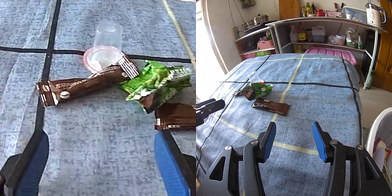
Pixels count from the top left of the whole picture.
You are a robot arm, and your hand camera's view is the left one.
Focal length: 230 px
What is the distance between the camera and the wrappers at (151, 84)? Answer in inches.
~6.9 inches.

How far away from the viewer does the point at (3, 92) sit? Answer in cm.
~19.6 centimetres.

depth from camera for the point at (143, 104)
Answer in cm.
~18.1 centimetres.

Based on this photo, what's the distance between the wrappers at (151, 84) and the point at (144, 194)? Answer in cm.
~8.6 centimetres.

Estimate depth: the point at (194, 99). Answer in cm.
~21.4 centimetres.

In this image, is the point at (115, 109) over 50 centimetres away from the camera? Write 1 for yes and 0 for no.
0

